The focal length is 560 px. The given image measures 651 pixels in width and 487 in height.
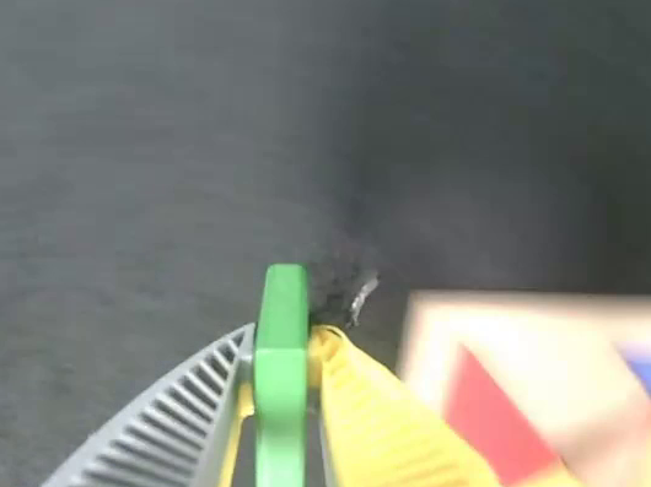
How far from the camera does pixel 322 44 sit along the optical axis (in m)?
0.13

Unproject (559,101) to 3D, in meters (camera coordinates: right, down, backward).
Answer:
(0.056, -0.034, -0.139)

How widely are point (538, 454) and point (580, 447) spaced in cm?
1.3

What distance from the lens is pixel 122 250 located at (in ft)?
0.50

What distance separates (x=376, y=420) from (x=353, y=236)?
65 mm

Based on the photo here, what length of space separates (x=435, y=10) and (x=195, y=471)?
0.356 feet

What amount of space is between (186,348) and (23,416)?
5.9 centimetres

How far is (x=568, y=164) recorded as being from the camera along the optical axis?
0.479 feet

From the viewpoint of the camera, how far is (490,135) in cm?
14.2

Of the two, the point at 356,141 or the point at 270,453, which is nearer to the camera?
the point at 270,453

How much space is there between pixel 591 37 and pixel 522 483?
0.14 metres

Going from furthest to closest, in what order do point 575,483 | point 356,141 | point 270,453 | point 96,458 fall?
point 575,483 → point 356,141 → point 270,453 → point 96,458

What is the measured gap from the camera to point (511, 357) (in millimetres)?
170

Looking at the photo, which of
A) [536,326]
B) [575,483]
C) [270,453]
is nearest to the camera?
[270,453]

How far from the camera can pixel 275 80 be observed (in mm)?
135

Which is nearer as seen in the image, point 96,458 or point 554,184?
point 96,458

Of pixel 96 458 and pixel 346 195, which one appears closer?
pixel 96 458

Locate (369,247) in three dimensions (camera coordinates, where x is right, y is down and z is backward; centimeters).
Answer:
(1.2, 0.1, -15.4)

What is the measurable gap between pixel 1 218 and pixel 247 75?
77 millimetres

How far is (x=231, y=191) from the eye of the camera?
146 mm

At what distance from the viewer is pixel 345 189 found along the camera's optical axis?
0.481ft

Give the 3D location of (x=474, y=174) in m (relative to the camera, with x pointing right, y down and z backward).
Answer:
(0.038, -0.018, -0.147)

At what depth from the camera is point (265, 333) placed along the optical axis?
113 millimetres
